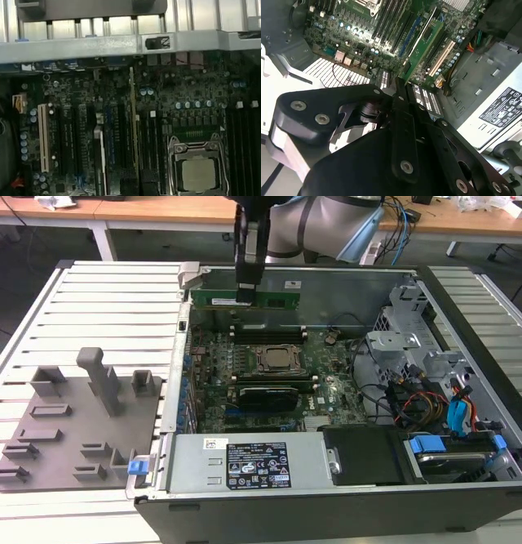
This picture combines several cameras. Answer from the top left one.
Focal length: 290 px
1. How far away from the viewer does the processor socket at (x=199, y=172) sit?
About 15.1 inches
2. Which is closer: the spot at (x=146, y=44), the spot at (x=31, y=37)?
The spot at (x=146, y=44)
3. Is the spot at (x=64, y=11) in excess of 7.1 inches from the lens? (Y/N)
Y
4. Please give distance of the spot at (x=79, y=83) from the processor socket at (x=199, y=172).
About 7.7 inches
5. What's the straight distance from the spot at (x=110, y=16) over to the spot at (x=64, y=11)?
About 2.5 inches
